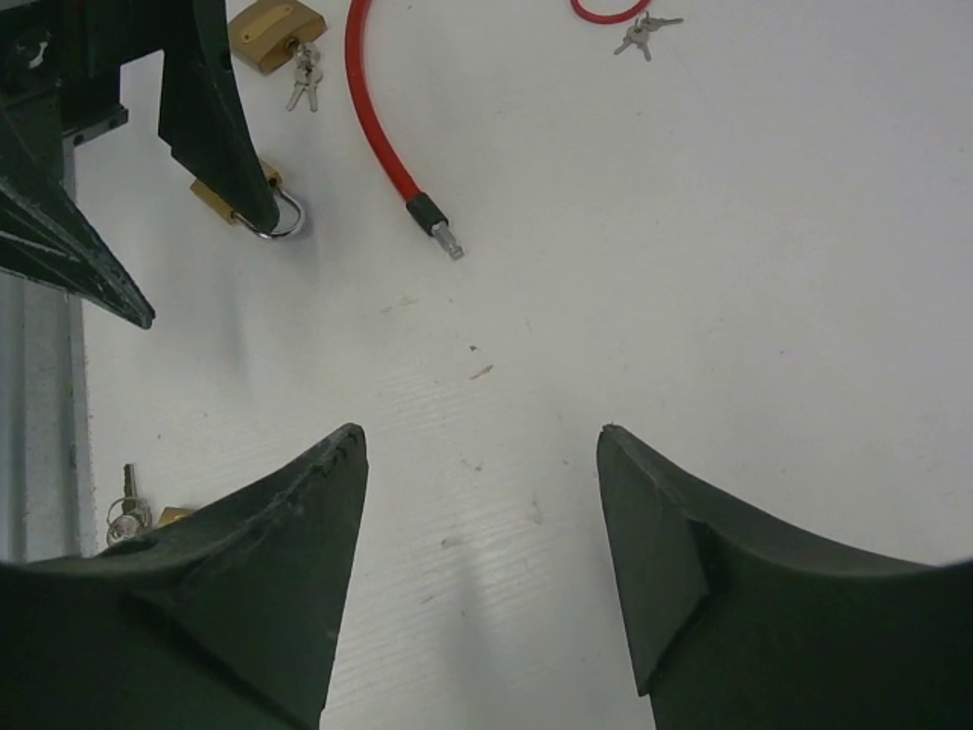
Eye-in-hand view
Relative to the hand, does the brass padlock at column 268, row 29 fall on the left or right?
left
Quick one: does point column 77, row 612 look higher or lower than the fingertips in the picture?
lower
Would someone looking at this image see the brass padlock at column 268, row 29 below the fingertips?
no
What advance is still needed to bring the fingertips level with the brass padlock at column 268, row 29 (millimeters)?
~398 millimeters
